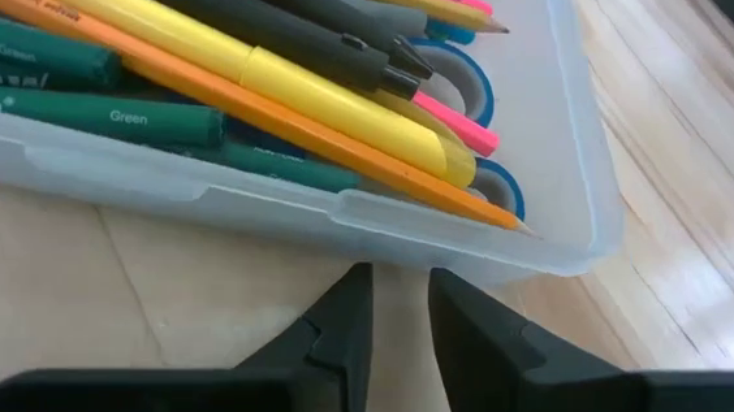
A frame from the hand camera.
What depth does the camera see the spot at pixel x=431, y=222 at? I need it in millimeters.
92
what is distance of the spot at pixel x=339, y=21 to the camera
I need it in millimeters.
105
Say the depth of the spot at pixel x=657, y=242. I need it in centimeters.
16.4
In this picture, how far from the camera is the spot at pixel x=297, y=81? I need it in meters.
0.095
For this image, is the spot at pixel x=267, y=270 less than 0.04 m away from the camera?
no
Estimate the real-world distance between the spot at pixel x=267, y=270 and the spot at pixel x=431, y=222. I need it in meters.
0.040
